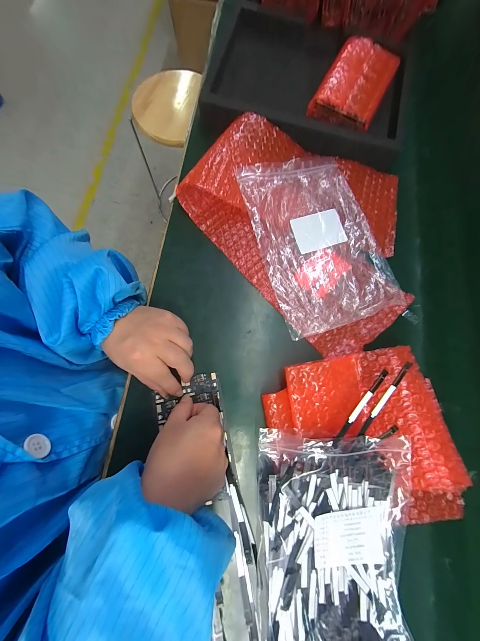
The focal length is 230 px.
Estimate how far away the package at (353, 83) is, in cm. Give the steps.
Edges: (369, 38), (327, 121)
True size ≈ 13.8 cm
Apparent size = √((369 − 327)² + (121 − 38)²) = 93 px
Depth = focal length × true size ÷ apparent size = 230 × 13.8 ÷ 93 = 34.1 cm
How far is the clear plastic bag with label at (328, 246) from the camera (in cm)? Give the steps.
Edges: (283, 162), (349, 324)
True size ≈ 23.1 cm
Apparent size = √((349 − 283)² + (324 − 162)²) = 175 px
Depth = focal length × true size ÷ apparent size = 230 × 23.1 ÷ 175 = 30.4 cm
